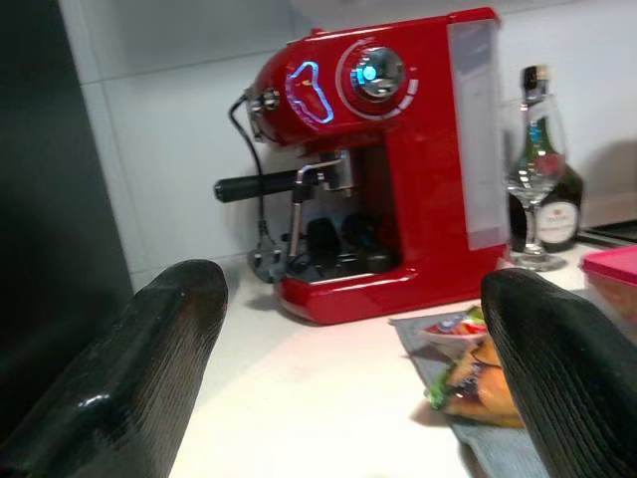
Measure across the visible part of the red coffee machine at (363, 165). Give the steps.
True span ≈ 27.4 cm
Edge pixels: (346, 31), (383, 314)
Span in the image = √((383 - 346)² + (314 - 31)²) = 285 px
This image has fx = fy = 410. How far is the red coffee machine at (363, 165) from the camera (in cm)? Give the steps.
Distance = focal length × true span / span in the image = 410 × 27.4 / 285 = 39.4 cm
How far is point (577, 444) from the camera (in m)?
0.064
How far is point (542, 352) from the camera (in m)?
0.073
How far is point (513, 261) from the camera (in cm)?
49.6
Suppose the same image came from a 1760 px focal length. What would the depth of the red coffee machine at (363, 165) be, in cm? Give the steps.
Distance = focal length × true span / span in the image = 1760 × 27.4 / 285 = 169.2 cm
